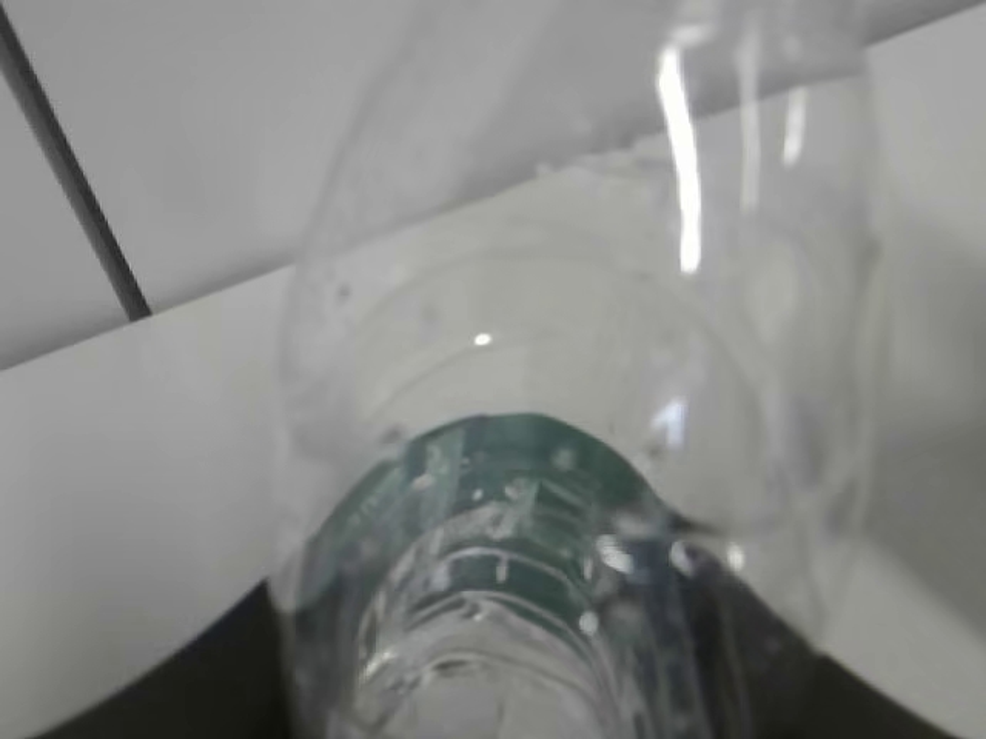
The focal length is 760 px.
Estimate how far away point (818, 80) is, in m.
0.432
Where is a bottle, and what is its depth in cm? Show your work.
Location: (583, 319)
Edge pixels: (282, 369), (874, 369)
Size in pixels = 874 - 282 = 592 px
True size ≈ 23.3 cm
Distance from the camera = focal length × true size / size in pixels = 760 × 23.3 / 592 = 29.9 cm
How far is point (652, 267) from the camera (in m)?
0.341
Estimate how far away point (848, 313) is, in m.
0.326
